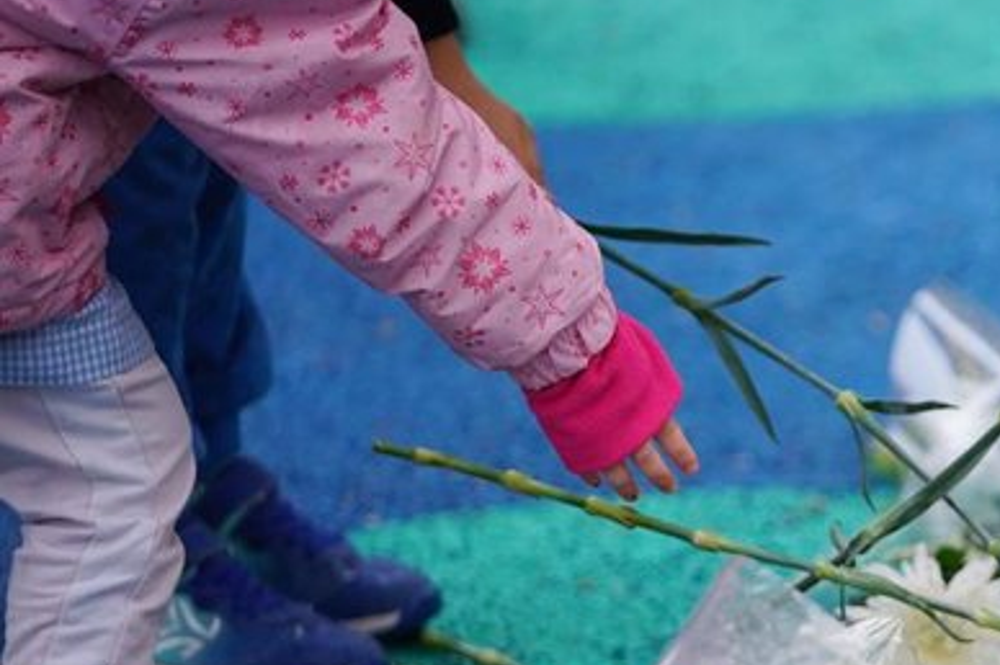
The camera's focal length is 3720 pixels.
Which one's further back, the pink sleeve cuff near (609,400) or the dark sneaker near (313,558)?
the dark sneaker

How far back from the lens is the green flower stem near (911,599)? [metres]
1.65 m

